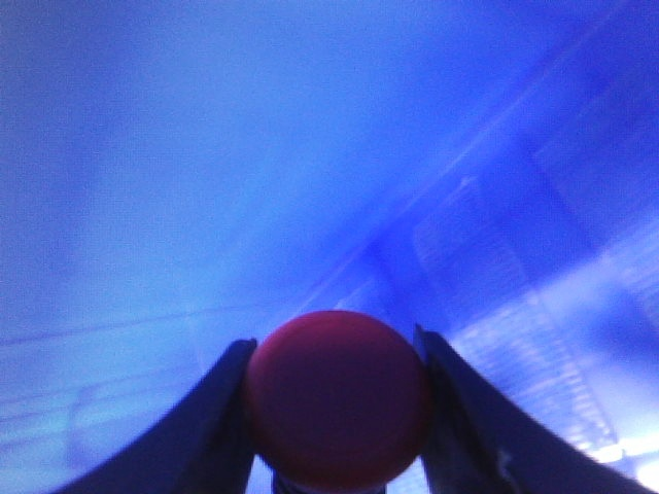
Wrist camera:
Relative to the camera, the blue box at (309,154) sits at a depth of 0.130 m.
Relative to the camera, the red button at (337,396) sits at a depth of 0.091 m.
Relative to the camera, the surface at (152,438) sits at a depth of 0.076 m.
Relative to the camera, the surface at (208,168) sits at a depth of 0.121 m.
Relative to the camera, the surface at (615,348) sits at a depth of 0.122 m.
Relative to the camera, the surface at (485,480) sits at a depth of 0.067 m.
